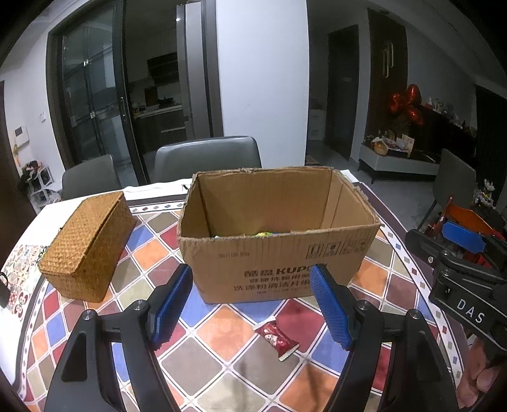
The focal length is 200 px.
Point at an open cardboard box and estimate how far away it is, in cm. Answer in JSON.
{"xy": [275, 253], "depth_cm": 20.0}
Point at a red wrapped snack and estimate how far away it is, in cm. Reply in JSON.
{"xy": [277, 340], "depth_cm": 21.5}
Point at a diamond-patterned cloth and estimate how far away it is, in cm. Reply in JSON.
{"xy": [152, 250], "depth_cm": 37.1}
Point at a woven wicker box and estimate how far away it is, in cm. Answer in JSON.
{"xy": [86, 247], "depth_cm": 24.7}
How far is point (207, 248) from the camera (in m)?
0.190
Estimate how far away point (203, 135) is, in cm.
137.4
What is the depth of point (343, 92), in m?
2.331
